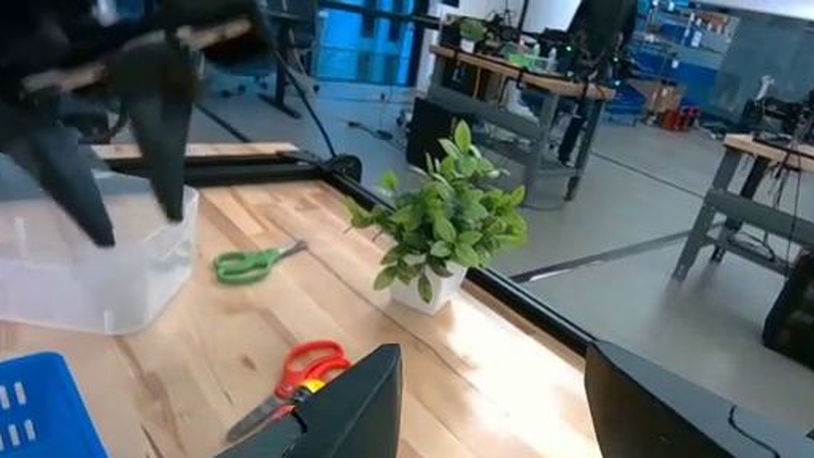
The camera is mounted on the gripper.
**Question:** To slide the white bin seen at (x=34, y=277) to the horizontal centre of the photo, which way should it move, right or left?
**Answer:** right

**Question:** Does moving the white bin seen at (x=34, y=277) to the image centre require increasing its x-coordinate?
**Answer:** yes

